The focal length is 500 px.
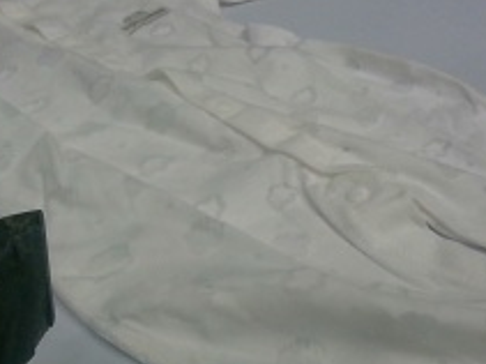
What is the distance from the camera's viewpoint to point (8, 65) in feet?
0.996

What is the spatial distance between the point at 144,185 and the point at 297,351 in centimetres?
10.8

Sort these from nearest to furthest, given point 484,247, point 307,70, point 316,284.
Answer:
1. point 316,284
2. point 484,247
3. point 307,70

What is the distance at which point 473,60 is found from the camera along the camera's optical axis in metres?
0.373

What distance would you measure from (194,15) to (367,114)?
16.7 cm

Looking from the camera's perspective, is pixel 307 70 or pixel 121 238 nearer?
pixel 121 238

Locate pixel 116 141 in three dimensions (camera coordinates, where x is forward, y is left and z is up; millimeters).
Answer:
(260, 66, 21)

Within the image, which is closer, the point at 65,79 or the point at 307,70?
the point at 65,79

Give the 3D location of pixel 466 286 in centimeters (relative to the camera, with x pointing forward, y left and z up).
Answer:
(20.6, -9.2, -4.4)

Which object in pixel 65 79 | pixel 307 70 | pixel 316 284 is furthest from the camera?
pixel 307 70

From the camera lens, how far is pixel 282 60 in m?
0.346

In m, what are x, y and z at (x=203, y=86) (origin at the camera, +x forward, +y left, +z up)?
(0.312, 0.024, 0.058)

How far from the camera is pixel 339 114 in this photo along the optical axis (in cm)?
30.2

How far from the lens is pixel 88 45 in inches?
13.15

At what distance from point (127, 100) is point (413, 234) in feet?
0.561

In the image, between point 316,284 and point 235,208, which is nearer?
point 316,284

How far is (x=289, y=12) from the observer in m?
0.414

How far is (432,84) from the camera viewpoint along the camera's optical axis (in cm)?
34.1

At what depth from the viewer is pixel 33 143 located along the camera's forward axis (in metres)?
0.251

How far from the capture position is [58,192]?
227 mm

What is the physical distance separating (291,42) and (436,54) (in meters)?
0.107

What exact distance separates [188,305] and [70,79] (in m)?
0.173

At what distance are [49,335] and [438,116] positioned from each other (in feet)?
0.826
